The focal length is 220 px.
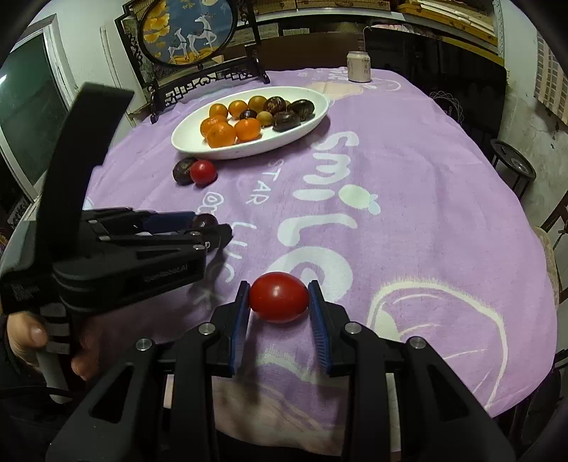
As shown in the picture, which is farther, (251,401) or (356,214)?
(356,214)

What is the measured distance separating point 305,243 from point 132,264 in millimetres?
125

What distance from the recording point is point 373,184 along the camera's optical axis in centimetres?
20.1

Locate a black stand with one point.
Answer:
[188,32]

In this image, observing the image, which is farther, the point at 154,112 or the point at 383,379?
the point at 154,112

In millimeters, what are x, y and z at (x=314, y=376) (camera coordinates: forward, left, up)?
(105, -19, -83)

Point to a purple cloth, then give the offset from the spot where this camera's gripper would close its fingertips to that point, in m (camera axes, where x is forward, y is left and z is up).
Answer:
[408,198], offset (0.053, -0.120, 0.068)

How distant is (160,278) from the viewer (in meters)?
0.09

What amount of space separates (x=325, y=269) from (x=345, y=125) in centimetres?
23.8

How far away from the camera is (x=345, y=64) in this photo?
36.77 inches

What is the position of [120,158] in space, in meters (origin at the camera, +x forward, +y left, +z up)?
(0.393, 0.383, 0.176)

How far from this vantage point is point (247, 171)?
252mm

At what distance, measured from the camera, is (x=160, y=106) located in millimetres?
562

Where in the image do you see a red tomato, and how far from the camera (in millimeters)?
[278,296], 109 millimeters

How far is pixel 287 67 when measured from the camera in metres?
1.02

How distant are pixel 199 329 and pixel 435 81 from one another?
281.5cm

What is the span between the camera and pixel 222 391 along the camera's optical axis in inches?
4.13

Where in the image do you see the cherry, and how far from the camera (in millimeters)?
(205, 220), 182 millimeters

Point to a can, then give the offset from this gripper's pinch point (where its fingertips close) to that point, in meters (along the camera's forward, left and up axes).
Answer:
(358,65), offset (0.292, -0.201, 0.470)

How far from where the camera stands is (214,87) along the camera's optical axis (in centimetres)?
58.3

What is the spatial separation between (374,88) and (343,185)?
0.39 m

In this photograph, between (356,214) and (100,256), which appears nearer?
(100,256)
